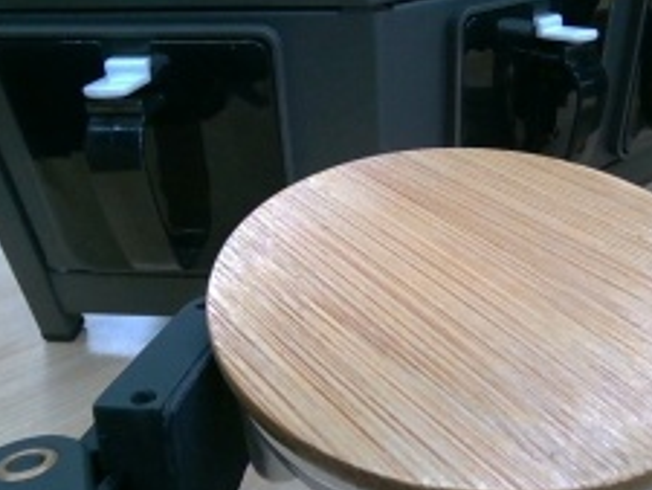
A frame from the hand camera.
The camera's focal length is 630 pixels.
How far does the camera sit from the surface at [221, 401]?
7.7 centimetres.
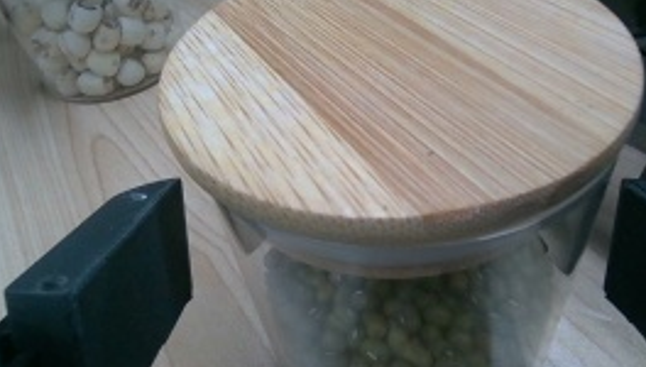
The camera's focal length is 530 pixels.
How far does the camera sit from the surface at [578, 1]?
10.6 centimetres.
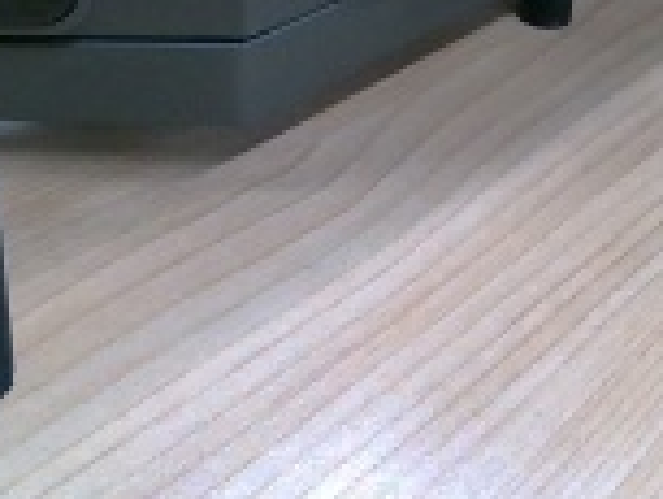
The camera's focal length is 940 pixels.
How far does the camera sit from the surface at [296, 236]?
19.5 centimetres.
